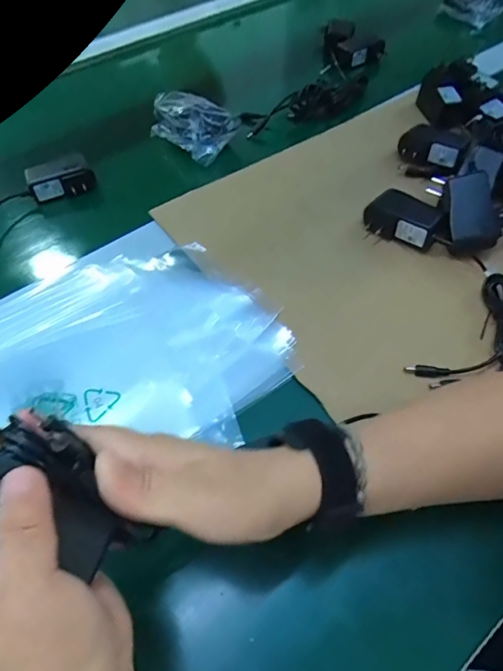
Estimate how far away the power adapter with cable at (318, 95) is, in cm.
66.9
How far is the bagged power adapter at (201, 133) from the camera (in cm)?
58.1
